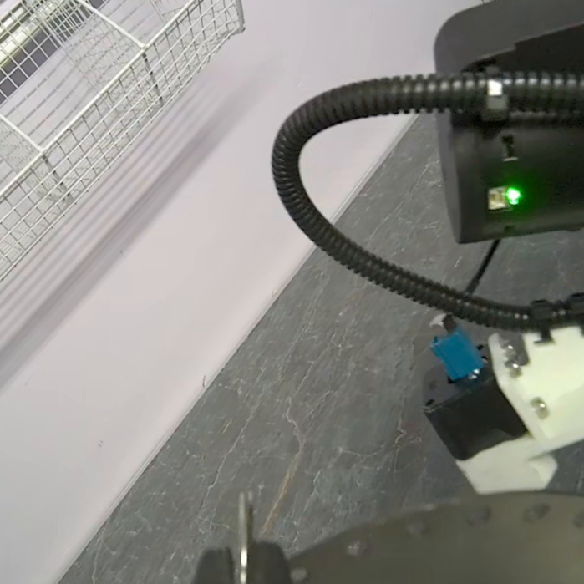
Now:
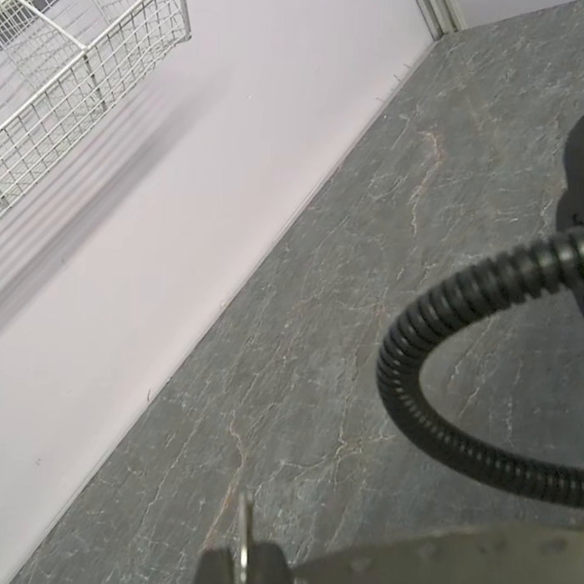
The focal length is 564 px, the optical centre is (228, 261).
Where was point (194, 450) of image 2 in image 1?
[251, 436]
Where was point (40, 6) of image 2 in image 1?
[96, 4]
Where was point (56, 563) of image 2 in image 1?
[120, 541]
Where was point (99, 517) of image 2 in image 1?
[160, 498]
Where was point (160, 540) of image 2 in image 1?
[221, 523]
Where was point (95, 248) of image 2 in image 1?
[151, 239]
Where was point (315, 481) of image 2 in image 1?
[374, 469]
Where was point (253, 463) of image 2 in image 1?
[311, 449]
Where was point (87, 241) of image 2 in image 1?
[143, 232]
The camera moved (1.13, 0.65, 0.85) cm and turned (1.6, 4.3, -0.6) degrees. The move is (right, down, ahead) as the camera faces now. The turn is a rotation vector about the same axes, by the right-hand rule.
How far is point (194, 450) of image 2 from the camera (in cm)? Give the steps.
Same point in image 1: (251, 436)
Lens distortion: small, but non-square pixels can throw off triangulation
Depth by eye ≈ 52.2 cm
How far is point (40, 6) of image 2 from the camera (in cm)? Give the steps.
Same point in image 1: (96, 4)
Lens distortion: small, but non-square pixels can throw off triangulation
Depth by eye ≈ 54.3 cm
